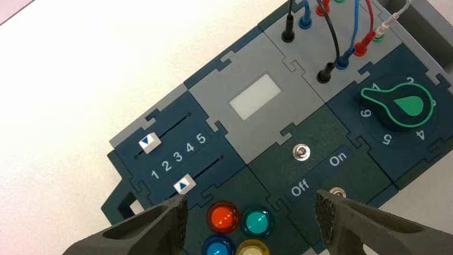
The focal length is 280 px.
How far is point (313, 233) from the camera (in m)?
0.265
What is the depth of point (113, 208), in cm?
28.8
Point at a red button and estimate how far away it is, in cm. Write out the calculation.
Position in the image: (223, 215)
Opposite edges: (223, 201), (223, 234)
Size in pixels = 234 - 201 = 33 px
Physical size ≈ 3.1 cm
Distance = focal length × physical size / size in pixels = 280 × 3.1 / 33 = 26.3 cm
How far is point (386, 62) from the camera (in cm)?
27.4
